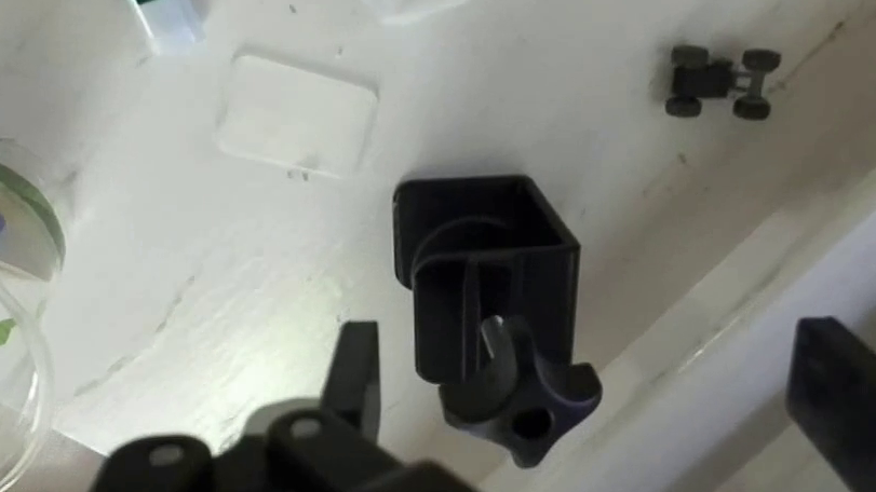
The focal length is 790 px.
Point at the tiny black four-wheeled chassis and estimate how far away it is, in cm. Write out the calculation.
Pixel: (703, 80)
Edge pixels: (670, 80), (764, 85)
Size in the image = sqrt((764 - 670)^2 + (85 - 80)^2) = 94 px
Actual size ≈ 3.4 cm
Distance from the camera = focal length * actual size / size in the image = 790 * 3.4 / 94 = 28.6 cm
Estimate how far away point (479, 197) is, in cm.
29.3
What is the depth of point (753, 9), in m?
0.29
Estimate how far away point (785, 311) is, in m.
0.27
